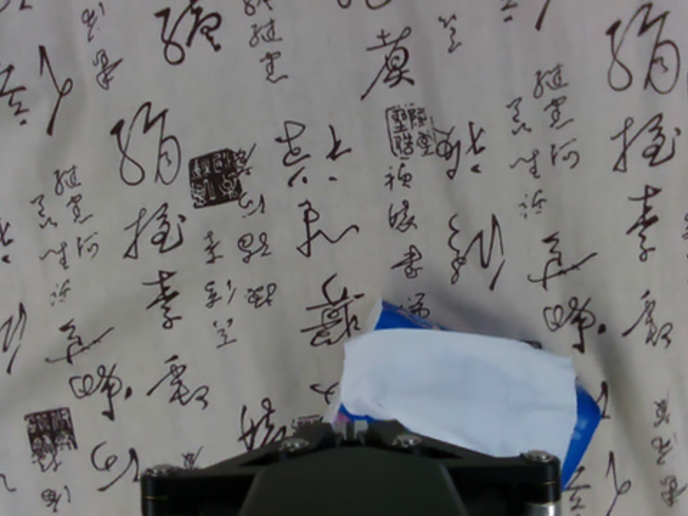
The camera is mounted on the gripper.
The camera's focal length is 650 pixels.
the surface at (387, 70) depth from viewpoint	37.5 cm
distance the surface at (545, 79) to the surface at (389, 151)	9.7 cm
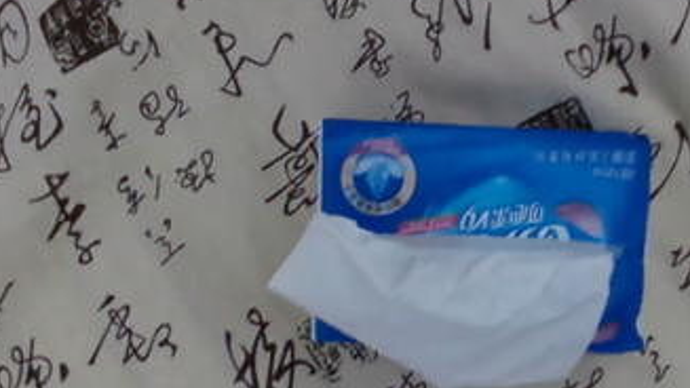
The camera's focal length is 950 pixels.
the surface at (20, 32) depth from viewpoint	43.4 cm
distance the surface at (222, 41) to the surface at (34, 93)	8.4 cm
